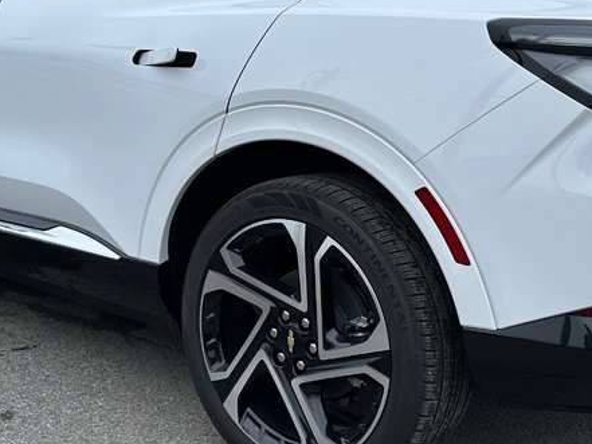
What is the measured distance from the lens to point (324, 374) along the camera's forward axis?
2.60m

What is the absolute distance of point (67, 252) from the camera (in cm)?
317

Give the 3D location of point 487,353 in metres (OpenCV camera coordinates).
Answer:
(0.44, 0.30, 2.32)

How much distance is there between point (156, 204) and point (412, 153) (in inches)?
34.6

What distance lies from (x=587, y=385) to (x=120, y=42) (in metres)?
1.61

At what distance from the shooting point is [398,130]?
236 cm

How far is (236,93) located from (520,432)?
4.64 ft

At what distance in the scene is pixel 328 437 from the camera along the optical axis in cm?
263

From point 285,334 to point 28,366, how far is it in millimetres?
1321

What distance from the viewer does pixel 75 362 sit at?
366 centimetres

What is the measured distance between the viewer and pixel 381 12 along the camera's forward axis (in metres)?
2.43

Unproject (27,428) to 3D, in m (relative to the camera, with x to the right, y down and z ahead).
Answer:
(-0.81, 0.63, 3.09)

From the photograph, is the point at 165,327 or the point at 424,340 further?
the point at 165,327

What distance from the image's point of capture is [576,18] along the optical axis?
216 centimetres

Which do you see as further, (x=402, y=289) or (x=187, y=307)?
(x=187, y=307)

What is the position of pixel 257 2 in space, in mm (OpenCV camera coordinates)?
(-103, -586, 2724)

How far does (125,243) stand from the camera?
3.02m

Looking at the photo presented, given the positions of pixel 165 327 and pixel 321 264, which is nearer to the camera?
pixel 321 264

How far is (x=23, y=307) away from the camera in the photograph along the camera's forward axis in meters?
4.27

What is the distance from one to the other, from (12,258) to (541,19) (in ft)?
6.52

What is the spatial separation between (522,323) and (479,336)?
11 cm
